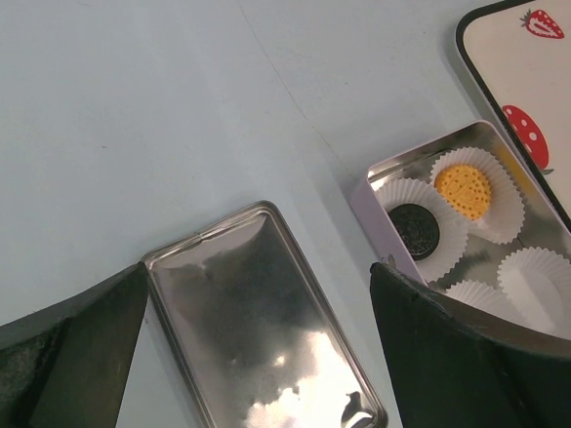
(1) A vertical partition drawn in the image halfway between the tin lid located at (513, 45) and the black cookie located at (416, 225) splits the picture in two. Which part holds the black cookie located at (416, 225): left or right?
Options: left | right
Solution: left
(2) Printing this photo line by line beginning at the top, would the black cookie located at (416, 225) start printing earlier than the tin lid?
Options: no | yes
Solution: no
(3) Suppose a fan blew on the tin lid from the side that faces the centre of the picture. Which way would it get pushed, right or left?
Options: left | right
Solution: right
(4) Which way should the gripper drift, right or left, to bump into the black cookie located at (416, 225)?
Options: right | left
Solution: right
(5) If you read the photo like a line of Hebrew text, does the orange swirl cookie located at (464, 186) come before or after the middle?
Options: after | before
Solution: before
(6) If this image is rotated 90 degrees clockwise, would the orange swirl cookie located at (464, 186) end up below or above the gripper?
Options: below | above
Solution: below
